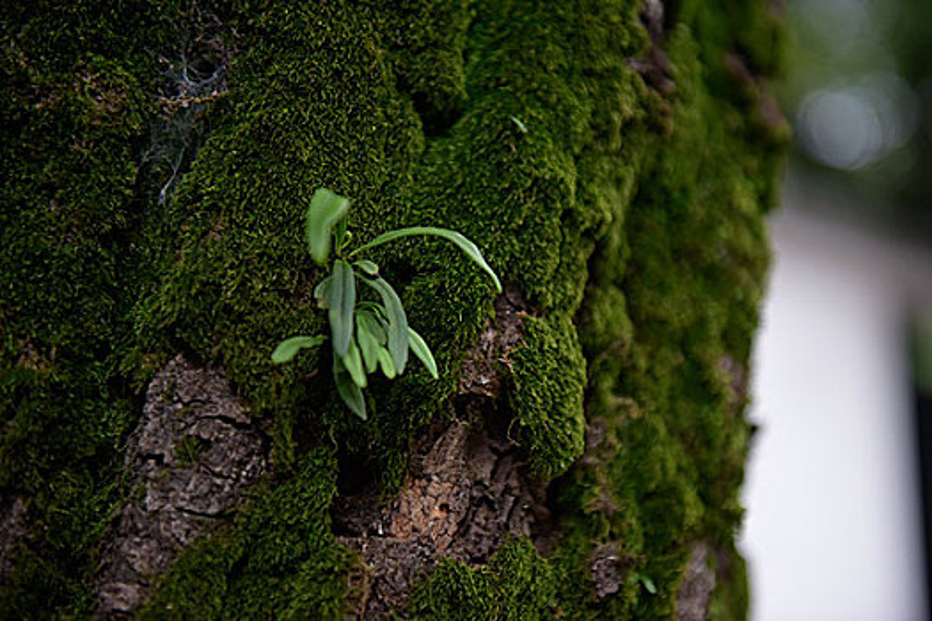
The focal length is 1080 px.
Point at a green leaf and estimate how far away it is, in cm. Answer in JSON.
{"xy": [441, 235], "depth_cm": 32.4}
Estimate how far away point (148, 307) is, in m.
0.329
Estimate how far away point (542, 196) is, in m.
0.356
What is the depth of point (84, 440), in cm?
32.2
